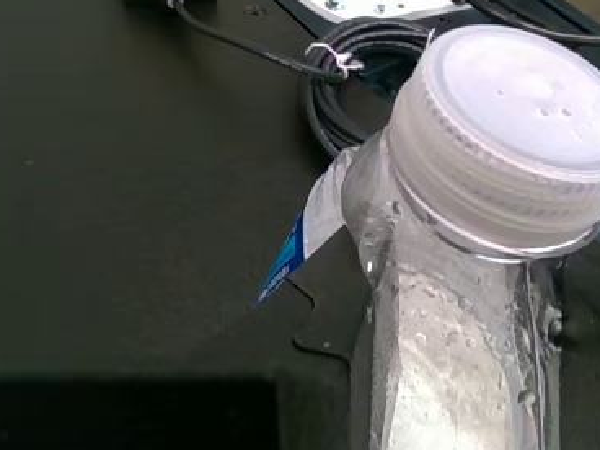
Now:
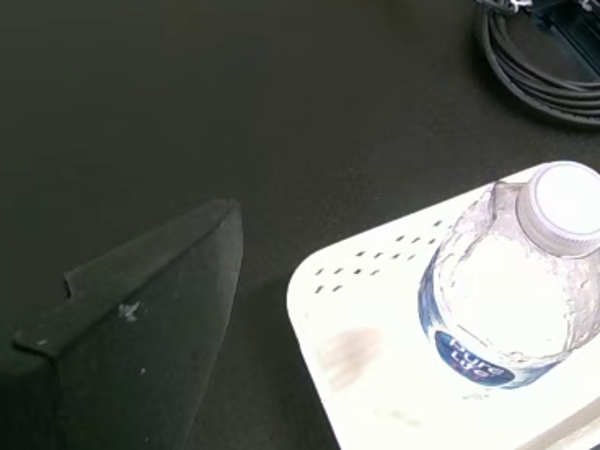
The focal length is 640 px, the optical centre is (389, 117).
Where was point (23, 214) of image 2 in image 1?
out of view
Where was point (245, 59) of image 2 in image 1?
[5, 171]
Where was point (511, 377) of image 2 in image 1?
out of view
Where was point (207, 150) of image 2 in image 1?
out of view
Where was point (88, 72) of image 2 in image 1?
out of view
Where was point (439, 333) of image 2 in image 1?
out of view
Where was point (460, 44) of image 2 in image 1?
[285, 121]
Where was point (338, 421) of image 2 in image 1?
out of view
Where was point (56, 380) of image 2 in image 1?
on the gripper
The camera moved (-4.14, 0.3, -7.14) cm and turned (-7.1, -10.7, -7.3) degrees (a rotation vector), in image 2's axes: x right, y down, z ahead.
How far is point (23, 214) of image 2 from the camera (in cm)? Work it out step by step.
In image 1: out of view, so can't triangulate
Estimated depth ≈ 36.6 cm
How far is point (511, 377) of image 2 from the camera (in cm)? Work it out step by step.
In image 1: out of view, so can't triangulate
Estimated depth ≈ 23.2 cm
